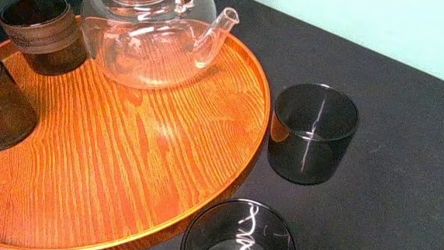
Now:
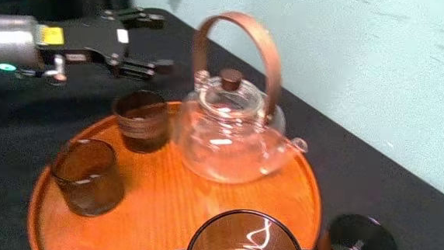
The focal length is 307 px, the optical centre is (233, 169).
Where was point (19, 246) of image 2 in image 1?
out of view
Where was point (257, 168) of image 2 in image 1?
[191, 63]
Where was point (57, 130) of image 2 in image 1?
out of view
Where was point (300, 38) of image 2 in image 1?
out of view
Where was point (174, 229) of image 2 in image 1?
[103, 147]
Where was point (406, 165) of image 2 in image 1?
[361, 44]
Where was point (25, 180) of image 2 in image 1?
out of view
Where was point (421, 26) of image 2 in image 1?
out of view
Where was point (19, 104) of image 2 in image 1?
out of view
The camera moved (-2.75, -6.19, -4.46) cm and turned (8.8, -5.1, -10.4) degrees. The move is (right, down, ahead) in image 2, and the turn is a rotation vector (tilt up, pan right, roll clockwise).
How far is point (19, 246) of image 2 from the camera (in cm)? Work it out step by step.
Match in image 1: out of view, so can't triangulate
Estimated depth ≈ 31.3 cm
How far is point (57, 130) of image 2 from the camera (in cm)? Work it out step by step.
Match in image 1: out of view, so can't triangulate
Estimated depth ≈ 44.7 cm
